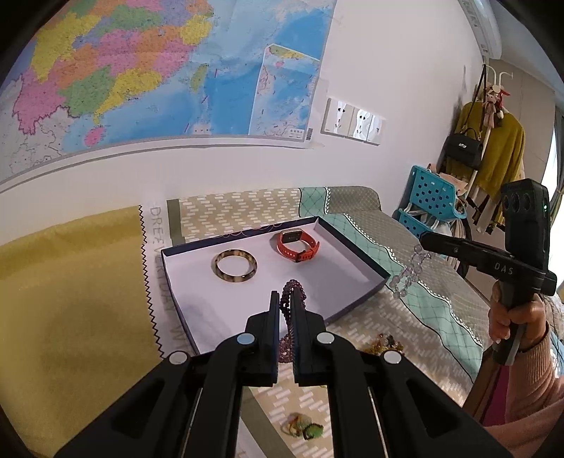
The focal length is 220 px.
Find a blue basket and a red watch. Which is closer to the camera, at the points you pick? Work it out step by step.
Blue basket: pixel (433, 194), depth ≈ 73.4 cm
Red watch: pixel (290, 236), depth ≈ 37.9 cm
Compare the depths: 37.9 < 73.4
Closer to the camera: red watch
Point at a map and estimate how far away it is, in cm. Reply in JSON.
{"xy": [183, 91], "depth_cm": 25.1}
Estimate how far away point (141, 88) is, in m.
0.209
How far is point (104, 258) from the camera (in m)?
0.257
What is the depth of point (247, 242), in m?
0.348
